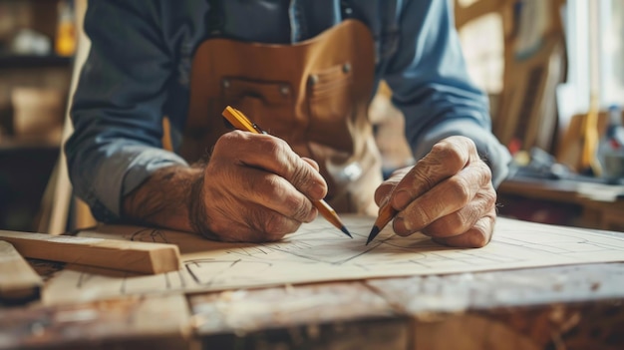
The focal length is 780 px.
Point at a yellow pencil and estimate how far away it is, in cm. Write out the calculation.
Position in the image: (255, 129)
Edges: (226, 107), (352, 237)
Span in pixels = √((352 − 226)² + (237 − 107)²) = 181 px
Real span ≈ 14.3 cm
Depth = focal length × real span / span in pixels = 780 × 14.3 / 181 = 61.6 cm
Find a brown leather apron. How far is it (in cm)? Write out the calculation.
Position in the image: (296, 104)
Edges: (192, 62), (374, 140)
Span in pixels = √((374 − 192)² + (140 − 62)²) = 198 px
Real span ≈ 20.5 cm
Depth = focal length × real span / span in pixels = 780 × 20.5 / 198 = 80.8 cm
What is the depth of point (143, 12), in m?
0.785
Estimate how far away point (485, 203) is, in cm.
59.9
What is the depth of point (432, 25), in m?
0.862
